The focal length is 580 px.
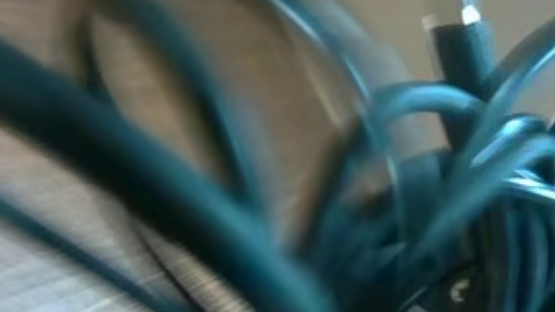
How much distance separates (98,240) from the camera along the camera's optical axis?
484 millimetres

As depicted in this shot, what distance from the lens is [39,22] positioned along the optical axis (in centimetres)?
53.6

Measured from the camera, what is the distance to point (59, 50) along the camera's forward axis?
539 millimetres

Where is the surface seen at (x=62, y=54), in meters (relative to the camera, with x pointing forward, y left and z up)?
(0.541, 0.191, 0.091)

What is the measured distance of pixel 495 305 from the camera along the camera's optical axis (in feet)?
0.425

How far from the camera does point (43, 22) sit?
0.539m

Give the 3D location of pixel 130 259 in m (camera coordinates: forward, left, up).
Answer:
(0.498, 0.122, -0.088)

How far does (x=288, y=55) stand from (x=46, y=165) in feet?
1.521

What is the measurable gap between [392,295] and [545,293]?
0.042m

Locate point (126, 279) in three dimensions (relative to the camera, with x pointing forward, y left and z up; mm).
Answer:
(487, 122, -102)

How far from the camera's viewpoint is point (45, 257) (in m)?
0.443

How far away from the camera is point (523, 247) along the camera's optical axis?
132 mm

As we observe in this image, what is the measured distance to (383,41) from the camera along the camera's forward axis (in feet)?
2.729

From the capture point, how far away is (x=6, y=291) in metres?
0.412

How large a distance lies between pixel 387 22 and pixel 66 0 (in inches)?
17.31

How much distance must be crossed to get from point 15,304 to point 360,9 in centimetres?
61.2
